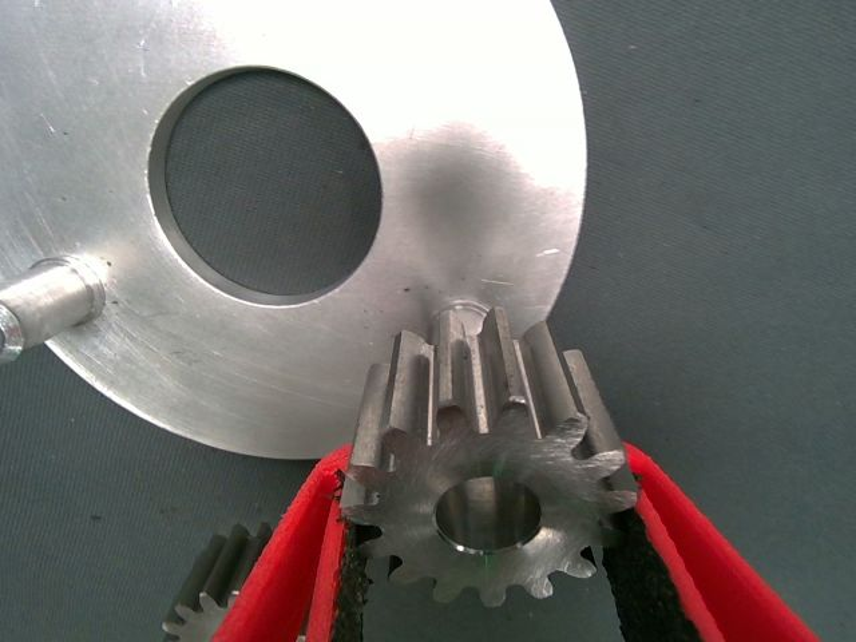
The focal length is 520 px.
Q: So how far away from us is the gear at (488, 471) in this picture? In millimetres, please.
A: approx. 72 millimeters
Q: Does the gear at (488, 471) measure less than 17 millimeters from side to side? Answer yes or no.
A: no
